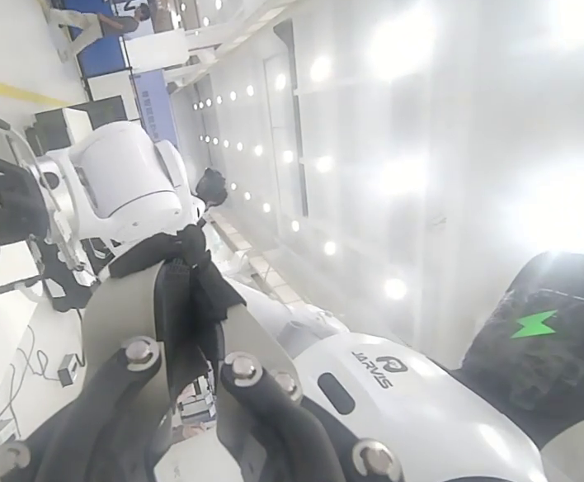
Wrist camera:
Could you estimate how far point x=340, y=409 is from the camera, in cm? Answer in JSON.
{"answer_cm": 45}
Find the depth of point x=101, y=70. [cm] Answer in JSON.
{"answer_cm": 548}
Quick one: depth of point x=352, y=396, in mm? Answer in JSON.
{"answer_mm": 456}
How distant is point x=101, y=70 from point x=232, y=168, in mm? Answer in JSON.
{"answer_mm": 2904}
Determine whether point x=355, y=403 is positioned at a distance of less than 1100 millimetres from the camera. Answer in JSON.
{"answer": true}
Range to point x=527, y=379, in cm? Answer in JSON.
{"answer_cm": 54}
